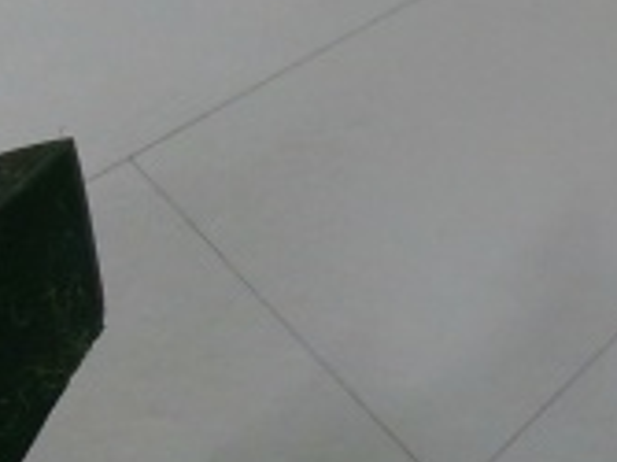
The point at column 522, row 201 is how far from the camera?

about 160 mm

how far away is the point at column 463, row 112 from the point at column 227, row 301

about 68 mm

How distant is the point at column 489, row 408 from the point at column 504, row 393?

about 4 mm

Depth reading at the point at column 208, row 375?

about 138 mm

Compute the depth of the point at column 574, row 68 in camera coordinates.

about 183 mm

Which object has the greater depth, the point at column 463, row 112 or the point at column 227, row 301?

the point at column 463, row 112

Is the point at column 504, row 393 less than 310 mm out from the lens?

yes

